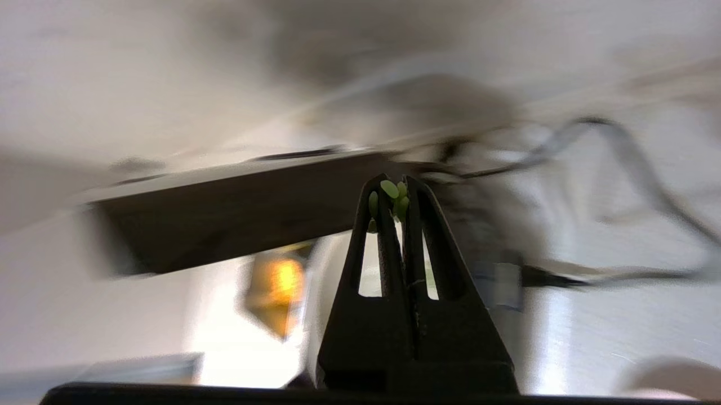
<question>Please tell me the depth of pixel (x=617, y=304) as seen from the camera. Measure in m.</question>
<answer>Approximately 0.369 metres.</answer>
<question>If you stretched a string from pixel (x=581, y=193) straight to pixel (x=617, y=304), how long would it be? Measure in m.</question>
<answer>0.122 metres</answer>
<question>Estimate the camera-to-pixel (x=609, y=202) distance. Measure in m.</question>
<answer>0.386 metres from the camera.</answer>
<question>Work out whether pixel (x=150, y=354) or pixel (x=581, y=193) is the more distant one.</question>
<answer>pixel (x=150, y=354)</answer>
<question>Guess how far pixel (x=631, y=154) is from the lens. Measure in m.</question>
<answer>Pixel (x=631, y=154) sits about 0.377 metres away.</answer>
